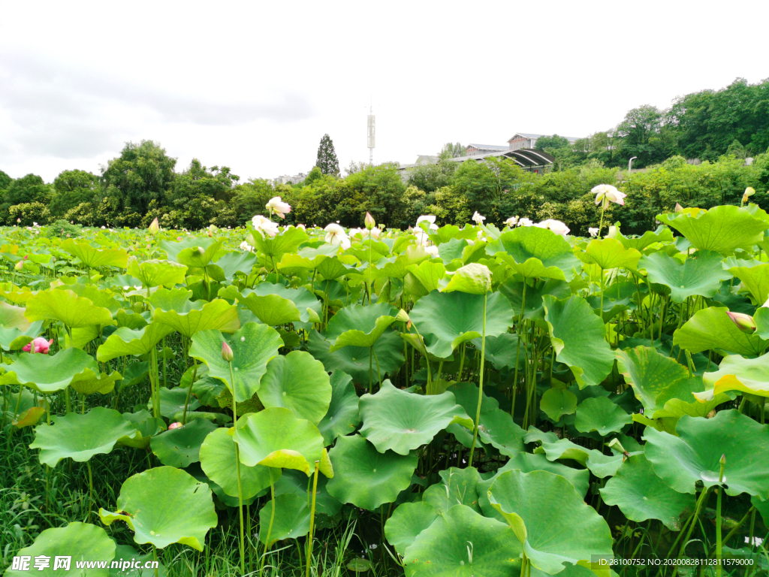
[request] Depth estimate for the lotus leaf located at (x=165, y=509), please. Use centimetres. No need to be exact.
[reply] 186 centimetres.
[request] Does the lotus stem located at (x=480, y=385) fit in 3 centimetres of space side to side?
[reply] Yes.
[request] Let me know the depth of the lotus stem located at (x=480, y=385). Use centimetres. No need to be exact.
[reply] 189 centimetres.
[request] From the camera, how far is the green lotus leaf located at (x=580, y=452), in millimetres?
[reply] 1859 millimetres.
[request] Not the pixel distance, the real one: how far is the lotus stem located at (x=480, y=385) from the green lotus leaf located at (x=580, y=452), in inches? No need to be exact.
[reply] 17 inches.
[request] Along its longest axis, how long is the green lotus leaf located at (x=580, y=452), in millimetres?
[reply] 441 millimetres.
